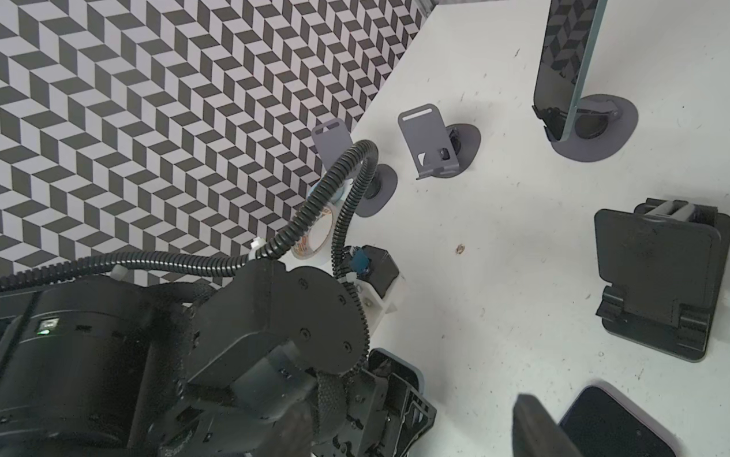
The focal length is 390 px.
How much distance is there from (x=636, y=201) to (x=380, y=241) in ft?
0.97

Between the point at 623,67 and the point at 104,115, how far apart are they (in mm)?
654

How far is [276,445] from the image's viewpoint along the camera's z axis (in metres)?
0.08

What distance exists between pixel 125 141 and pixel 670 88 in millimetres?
676

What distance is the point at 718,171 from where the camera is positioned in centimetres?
30.3

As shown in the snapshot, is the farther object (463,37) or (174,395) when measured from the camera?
(463,37)

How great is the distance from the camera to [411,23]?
30.17 inches

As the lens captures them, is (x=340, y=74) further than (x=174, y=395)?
Yes

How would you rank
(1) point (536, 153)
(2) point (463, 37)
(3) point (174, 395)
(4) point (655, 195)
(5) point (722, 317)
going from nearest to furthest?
(3) point (174, 395) → (5) point (722, 317) → (4) point (655, 195) → (1) point (536, 153) → (2) point (463, 37)

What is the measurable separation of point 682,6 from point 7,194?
82.8 centimetres

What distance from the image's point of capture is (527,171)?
0.42m

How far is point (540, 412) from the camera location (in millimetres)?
76

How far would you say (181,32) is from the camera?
0.56 meters

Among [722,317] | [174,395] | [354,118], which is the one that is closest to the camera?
[174,395]

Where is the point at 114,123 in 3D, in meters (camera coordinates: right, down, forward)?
(-0.337, -0.135, 0.554)

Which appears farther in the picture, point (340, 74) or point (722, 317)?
point (340, 74)

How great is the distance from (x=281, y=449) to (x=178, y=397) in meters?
0.12

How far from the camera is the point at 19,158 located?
51.6 centimetres

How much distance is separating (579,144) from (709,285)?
207mm

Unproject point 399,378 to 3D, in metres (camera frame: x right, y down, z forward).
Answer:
(0.027, 0.104, 0.291)

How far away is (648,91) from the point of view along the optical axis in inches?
14.58

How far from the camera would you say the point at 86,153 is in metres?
0.55

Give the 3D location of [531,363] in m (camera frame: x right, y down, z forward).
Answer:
(0.150, 0.112, 0.338)
